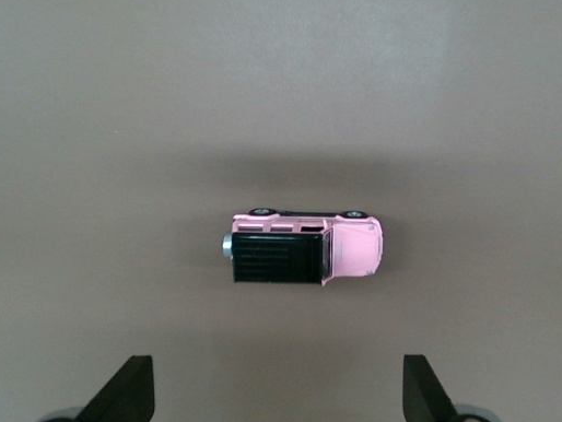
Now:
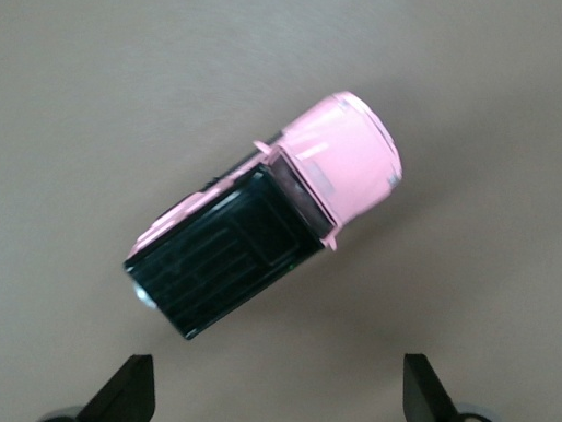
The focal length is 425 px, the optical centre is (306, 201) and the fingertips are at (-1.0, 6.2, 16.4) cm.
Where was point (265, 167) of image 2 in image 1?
[320, 235]
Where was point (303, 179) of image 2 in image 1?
[332, 248]
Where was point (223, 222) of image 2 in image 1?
[287, 246]
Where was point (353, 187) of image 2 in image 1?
[350, 265]
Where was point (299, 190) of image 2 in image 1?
[327, 251]
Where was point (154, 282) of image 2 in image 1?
[239, 249]
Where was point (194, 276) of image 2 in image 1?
[258, 258]
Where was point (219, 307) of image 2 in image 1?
[260, 278]
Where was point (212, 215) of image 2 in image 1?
[284, 240]
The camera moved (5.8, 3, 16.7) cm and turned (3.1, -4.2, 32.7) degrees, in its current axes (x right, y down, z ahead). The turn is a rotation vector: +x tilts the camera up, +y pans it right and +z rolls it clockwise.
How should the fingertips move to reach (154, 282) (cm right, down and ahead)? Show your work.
In image 1: (239, 249)
Lens distortion: small
With the camera's turn undone = (239, 249) rotated by (-3.1, 4.2, -32.7) degrees = (311, 291)
Disparity in x = 311 − 154 = 157 px
Pixels from centre = 311 − 306 = 5 px
Depth = (focal length × move right − pixels from centre × move ahead) / disparity = (425 × 5.8 − 5 × 16.7) / 157 = (2465 − 83.5) / 157 = 2381.5 / 157 = 15.2 cm
Right of the camera = (x − centre x) × depth / focal length = (154 − 306) × 15.2 / 425 = -5.4 cm
Down from the camera = (y − centre y) × depth / focal length = (282 − 201) × 15.2 / 425 = 2.9 cm
Offset = (right, down, depth) − fingertips = (-5.4, 2.9, 15.2) − (-1.0, 6.2, 16.4) = (-4.4, -3.3, -1.2) cm
Between the fingers? no
